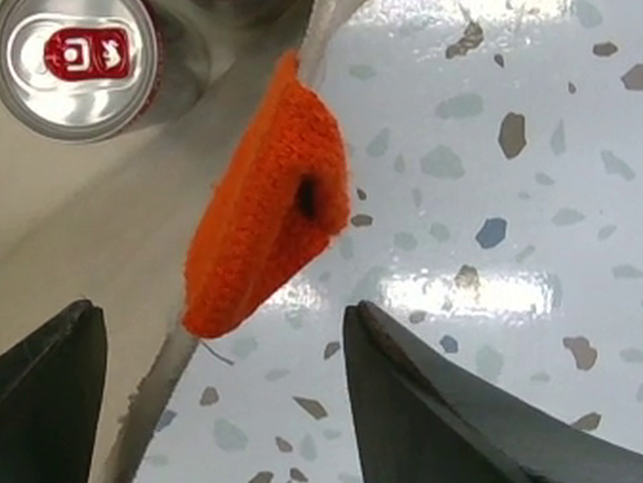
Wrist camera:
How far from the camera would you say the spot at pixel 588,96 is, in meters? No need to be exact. I'd say 0.35 m.
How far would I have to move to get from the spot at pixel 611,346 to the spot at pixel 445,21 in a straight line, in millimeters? Looks like 172 mm.
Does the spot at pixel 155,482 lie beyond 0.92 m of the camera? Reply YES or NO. NO
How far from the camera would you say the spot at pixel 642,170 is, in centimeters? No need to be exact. It's about 36 cm away.
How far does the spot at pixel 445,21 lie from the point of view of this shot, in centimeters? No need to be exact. It's 34 cm away.
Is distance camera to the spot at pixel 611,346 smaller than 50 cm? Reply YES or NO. YES
